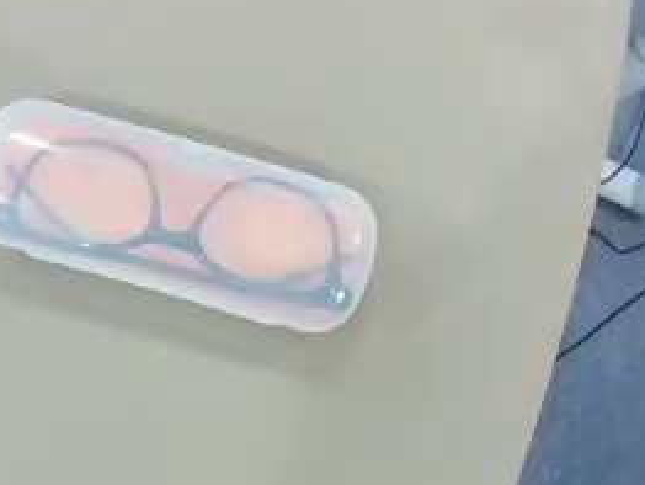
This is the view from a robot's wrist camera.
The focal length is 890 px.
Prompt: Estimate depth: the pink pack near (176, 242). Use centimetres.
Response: I'd estimate 35.1 centimetres.

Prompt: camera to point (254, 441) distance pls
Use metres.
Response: It's 0.360 metres away.

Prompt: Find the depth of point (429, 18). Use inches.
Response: Somewhere near 15.7 inches.

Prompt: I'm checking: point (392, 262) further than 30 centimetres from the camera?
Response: Yes.

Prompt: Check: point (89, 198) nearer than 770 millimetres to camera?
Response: Yes.

